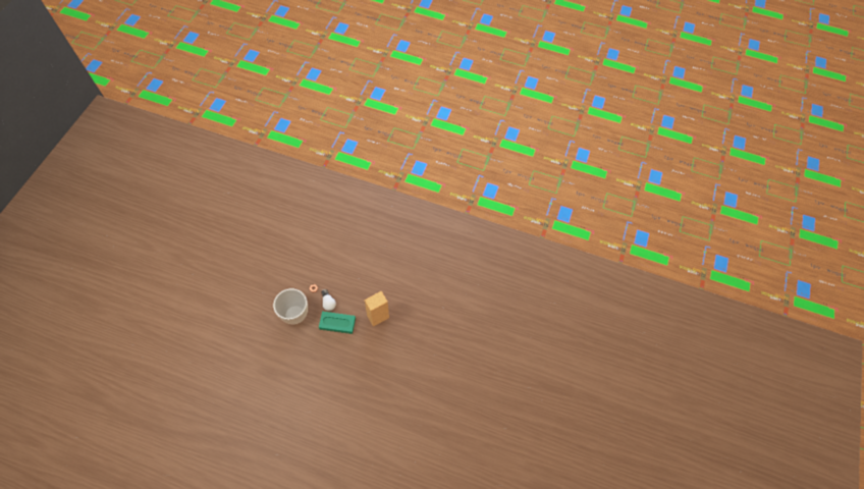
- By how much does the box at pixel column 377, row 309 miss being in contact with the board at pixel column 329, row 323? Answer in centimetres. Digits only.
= 2.1
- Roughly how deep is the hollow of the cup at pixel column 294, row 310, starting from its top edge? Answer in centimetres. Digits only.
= 5.2
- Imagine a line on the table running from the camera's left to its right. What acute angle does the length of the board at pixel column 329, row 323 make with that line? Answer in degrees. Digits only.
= 8
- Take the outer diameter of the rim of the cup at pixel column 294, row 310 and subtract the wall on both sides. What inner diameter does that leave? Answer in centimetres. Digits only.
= 5.5
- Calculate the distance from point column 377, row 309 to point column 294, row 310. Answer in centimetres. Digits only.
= 17.4
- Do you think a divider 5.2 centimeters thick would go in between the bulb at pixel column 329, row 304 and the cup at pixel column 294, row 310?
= No
